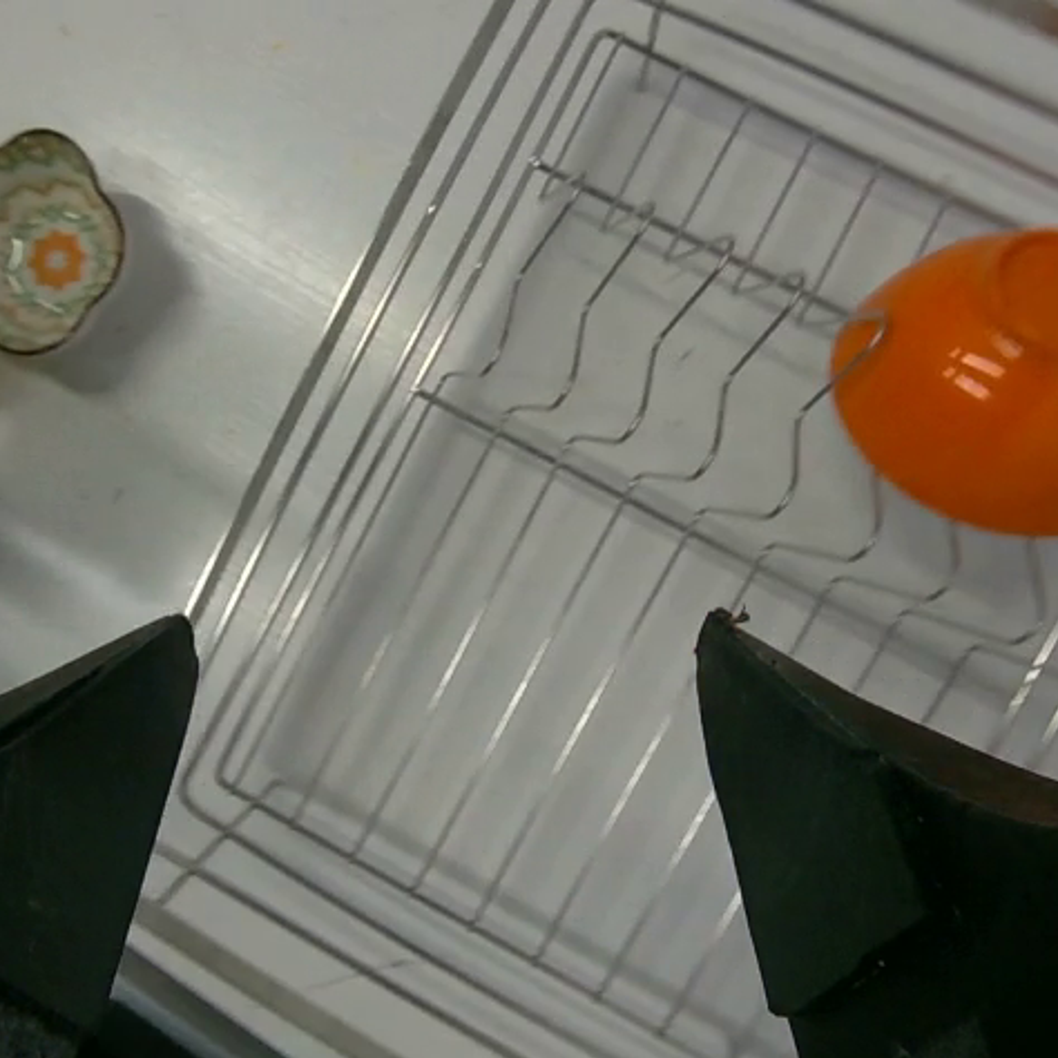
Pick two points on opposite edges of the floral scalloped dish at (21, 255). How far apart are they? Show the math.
Physical size ≈ 9.6 cm
Edges: (13, 351), (31, 130)
Size in the image = √((31 − 13)² + (351 − 130)²) = 222 px
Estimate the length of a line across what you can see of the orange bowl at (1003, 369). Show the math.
Physical size ≈ 9.8 cm
Edges: (1001, 235), (1001, 530)
Size in the image = 530 − 235 = 295 px
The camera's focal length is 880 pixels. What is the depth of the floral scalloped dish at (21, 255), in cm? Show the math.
Depth = focal length × physical size ÷ size in the image = 880 × 9.6 ÷ 222 = 38.1 cm
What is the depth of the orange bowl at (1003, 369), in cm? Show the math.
Depth = focal length × physical size ÷ size in the image = 880 × 9.8 ÷ 295 = 29.2 cm
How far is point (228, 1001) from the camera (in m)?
0.411
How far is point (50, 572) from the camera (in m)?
0.419
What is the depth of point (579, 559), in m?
0.386
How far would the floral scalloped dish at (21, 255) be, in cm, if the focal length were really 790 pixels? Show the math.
Depth = focal length × physical size ÷ size in the image = 790 × 9.6 ÷ 222 = 34.2 cm
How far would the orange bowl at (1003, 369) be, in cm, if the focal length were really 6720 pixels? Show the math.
Depth = focal length × physical size ÷ size in the image = 6720 × 9.8 ÷ 295 = 223.2 cm
